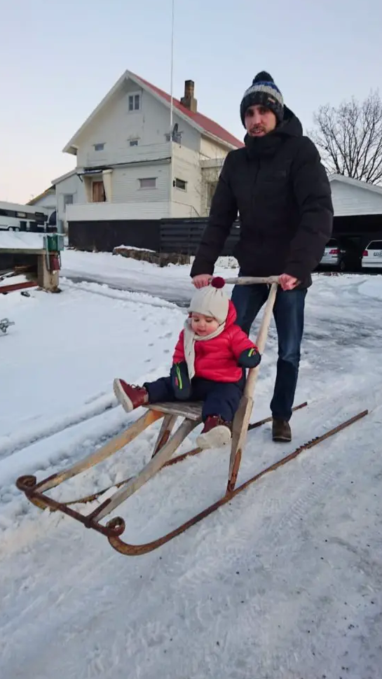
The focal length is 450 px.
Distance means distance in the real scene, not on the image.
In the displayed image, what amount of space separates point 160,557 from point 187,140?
25.7m

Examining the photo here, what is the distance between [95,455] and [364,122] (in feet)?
130

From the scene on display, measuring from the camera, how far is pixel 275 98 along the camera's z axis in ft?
8.87

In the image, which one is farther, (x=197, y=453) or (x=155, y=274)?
(x=155, y=274)

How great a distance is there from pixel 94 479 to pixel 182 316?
188 inches

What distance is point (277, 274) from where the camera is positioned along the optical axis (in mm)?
3018

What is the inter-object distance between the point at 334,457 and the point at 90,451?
64.3 inches

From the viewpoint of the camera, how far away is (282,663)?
152 cm

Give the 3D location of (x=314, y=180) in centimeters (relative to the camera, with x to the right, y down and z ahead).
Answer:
(74, -95, 269)

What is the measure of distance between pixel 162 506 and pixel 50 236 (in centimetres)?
729

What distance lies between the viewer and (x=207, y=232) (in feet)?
10.6

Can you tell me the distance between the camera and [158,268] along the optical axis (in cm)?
1629

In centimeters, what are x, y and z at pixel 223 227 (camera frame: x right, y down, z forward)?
(24, -81, 323)

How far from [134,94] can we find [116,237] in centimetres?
979

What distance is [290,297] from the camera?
3.00 metres

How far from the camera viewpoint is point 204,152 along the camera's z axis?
2480 centimetres

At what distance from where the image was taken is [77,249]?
2218 centimetres

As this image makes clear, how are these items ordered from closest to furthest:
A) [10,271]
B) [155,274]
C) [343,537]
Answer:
1. [343,537]
2. [10,271]
3. [155,274]

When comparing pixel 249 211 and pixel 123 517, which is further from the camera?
pixel 249 211

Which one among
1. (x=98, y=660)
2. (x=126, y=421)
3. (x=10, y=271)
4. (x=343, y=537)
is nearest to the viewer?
(x=98, y=660)

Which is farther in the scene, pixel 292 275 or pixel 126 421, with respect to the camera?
pixel 126 421

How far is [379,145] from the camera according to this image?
34.5m

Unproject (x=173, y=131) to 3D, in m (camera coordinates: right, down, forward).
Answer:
(-0.96, -11.41, 24.37)
